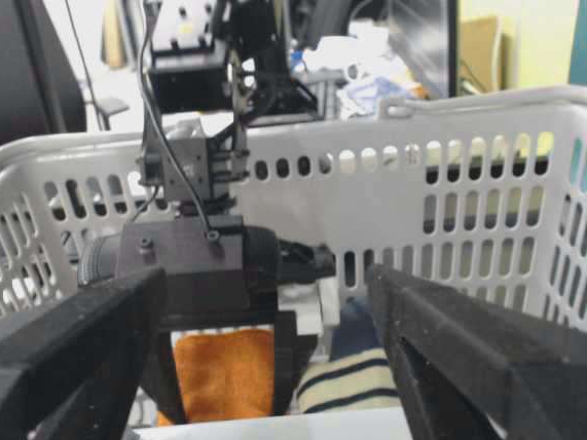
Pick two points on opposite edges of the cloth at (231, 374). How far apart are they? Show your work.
Actual size ≈ 4.9 cm
Edges: (178, 379), (273, 371)
Size in the image = sqrt((273 - 178)^2 + (379 - 371)^2) = 95 px
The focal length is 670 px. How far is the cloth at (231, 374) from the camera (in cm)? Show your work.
Distance from the camera = focal length * actual size / size in the image = 670 * 4.9 / 95 = 34.6 cm
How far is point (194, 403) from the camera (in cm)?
34.7
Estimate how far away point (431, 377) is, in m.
0.13
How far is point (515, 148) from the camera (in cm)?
43.5
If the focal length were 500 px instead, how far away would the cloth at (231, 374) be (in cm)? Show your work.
Distance from the camera = focal length * actual size / size in the image = 500 * 4.9 / 95 = 25.8 cm
